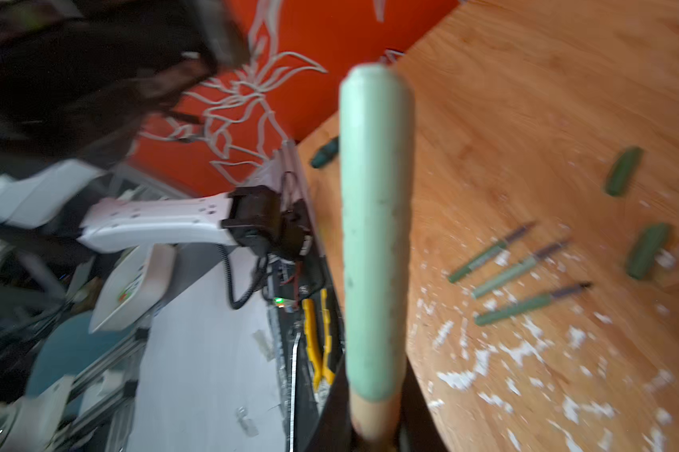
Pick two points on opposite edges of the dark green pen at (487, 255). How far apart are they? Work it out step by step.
Actual size ≈ 12.3 cm
Opposite edges: (450, 282), (533, 222)
Size in the image = √((533 − 450)² + (282 − 222)²) = 102 px
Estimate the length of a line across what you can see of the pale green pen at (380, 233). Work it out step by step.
Actual size ≈ 1.2 cm
Opposite edges: (343, 233), (409, 233)
Size in the image = 409 − 343 = 66 px
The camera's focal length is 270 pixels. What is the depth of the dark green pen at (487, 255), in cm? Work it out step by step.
Distance from the camera = focal length × actual size ÷ size in the image = 270 × 12.3 ÷ 102 = 32.6 cm
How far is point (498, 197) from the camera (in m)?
0.363
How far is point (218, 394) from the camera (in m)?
0.455
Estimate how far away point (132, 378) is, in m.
0.595
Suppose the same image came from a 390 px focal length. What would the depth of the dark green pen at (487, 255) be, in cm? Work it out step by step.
Distance from the camera = focal length × actual size ÷ size in the image = 390 × 12.3 ÷ 102 = 47.0 cm
